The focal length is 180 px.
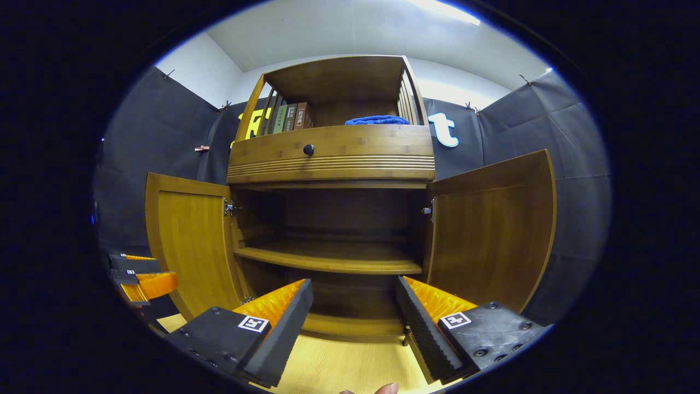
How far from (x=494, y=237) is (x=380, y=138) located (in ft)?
1.050

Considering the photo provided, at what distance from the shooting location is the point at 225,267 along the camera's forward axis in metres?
0.365

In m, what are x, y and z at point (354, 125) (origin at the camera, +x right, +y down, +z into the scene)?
(0.007, -0.205, 0.382)

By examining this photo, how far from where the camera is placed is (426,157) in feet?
1.155

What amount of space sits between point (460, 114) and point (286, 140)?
1251 millimetres

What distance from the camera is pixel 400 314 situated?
1.705ft

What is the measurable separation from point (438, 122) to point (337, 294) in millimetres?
1262

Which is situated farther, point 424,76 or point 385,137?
point 424,76

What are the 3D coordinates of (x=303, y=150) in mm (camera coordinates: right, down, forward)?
(-106, -128, 361)

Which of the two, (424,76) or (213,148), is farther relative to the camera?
(424,76)

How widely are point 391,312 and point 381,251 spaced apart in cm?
31.5

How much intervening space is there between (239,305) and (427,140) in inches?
29.98

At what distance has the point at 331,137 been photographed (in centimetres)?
38.2

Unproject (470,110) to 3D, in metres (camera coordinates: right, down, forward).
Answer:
(0.920, -0.794, 0.948)

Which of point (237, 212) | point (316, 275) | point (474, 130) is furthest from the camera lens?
point (474, 130)

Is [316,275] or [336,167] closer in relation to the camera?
[336,167]

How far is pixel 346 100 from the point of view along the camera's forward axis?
2.520 ft

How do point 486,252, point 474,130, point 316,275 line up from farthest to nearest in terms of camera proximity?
1. point 474,130
2. point 316,275
3. point 486,252

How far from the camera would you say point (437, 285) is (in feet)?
0.920

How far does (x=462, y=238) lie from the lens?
0.752 feet

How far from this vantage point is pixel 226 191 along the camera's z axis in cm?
39.0

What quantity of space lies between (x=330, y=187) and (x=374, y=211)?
35.2 centimetres

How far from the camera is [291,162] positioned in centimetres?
38.4
